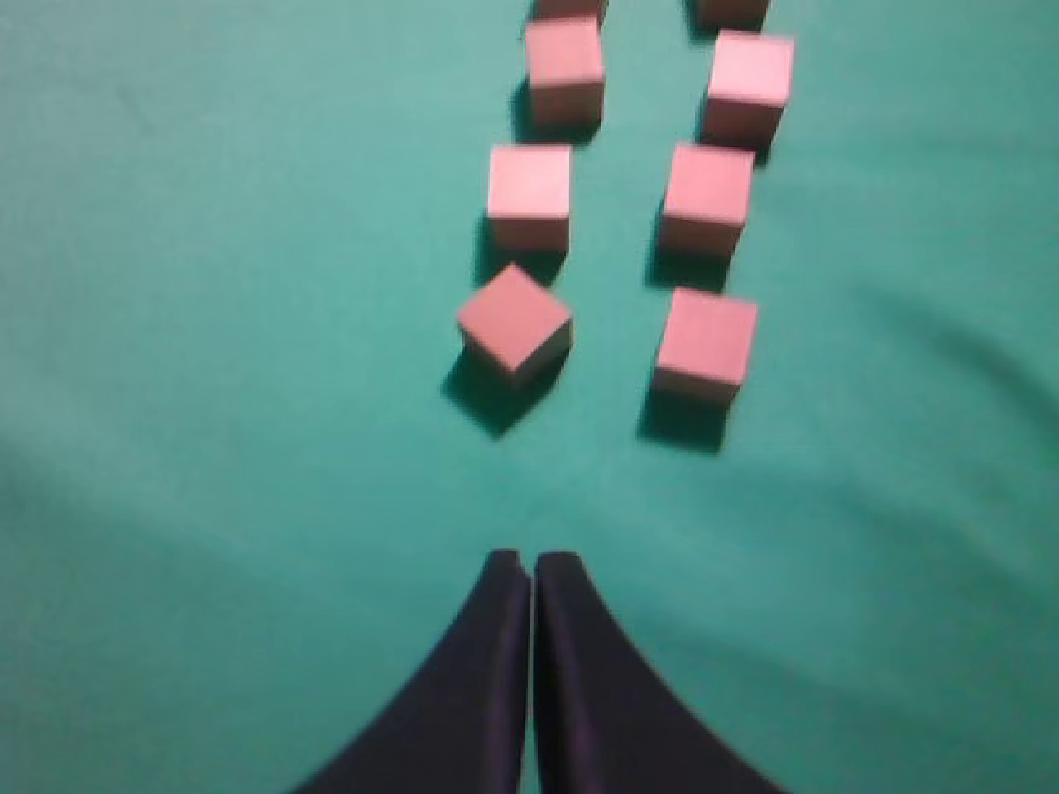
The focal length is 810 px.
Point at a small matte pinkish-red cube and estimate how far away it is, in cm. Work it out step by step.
Pixel: (704, 354)
Edges: (694, 395), (718, 296)
Size in pixels = sqrt((718 - 694)**2 + (395 - 296)**2) = 102 px
Real size ~ 3.6 cm
Distance = focal length * real size / size in pixels = 810 * 3.6 / 102 = 28.6 cm
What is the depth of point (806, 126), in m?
0.346
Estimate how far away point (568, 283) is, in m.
0.320
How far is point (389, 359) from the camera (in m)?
0.311
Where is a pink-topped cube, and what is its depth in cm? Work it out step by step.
Pixel: (527, 210)
Edges: (527, 250), (530, 144)
Size in pixels = sqrt((530 - 527)**2 + (250 - 144)**2) = 106 px
Real size ~ 4.0 cm
Distance = focal length * real size / size in pixels = 810 * 4.0 / 106 = 30.6 cm
